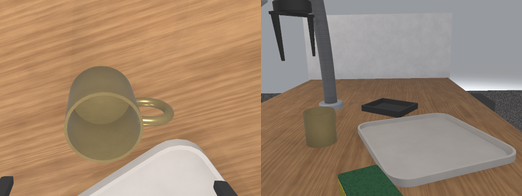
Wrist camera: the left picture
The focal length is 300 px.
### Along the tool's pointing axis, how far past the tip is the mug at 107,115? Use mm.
206

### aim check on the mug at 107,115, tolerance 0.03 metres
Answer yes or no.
no

